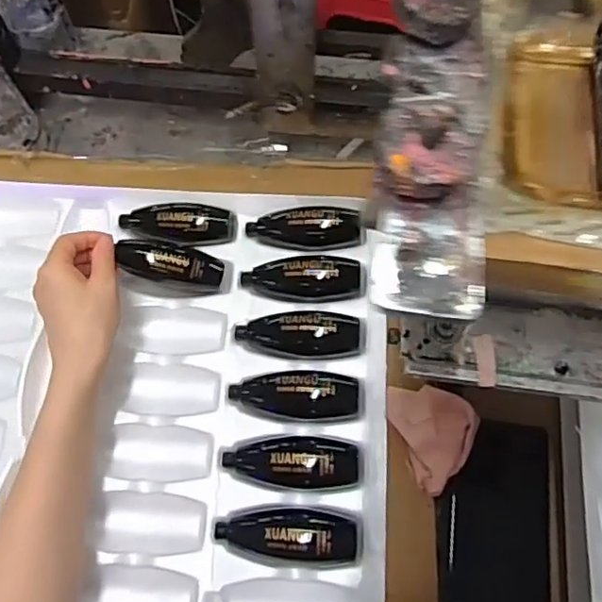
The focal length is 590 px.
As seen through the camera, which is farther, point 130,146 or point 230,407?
point 130,146

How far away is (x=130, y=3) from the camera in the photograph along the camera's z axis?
1.318 m

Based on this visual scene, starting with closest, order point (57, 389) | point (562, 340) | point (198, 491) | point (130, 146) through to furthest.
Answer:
1. point (562, 340)
2. point (57, 389)
3. point (198, 491)
4. point (130, 146)

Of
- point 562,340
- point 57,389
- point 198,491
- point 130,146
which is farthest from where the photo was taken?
point 130,146

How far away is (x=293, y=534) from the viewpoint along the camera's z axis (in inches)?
16.63

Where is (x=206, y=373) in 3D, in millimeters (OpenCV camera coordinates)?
(-80, 58, 490)

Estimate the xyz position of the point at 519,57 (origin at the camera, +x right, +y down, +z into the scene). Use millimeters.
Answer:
(93, -105, 255)

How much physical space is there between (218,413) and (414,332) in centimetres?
24.4

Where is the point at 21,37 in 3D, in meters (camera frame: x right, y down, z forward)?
(-0.284, -0.267, 0.580)

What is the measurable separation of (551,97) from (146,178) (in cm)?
41.6

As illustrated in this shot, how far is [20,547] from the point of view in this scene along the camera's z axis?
1.211 ft

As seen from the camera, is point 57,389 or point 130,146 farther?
point 130,146

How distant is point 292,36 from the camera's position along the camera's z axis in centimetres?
47.0

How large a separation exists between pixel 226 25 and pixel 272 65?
0.371ft

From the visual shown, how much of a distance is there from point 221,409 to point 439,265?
12.69 inches

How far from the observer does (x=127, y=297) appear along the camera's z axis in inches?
19.84

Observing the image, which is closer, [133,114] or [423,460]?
[423,460]

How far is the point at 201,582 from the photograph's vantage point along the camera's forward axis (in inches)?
17.24

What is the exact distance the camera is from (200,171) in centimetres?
58.3

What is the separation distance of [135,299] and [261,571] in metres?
0.237

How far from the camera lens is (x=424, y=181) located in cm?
18.8

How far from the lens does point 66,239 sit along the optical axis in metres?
0.461

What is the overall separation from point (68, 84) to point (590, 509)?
572 mm
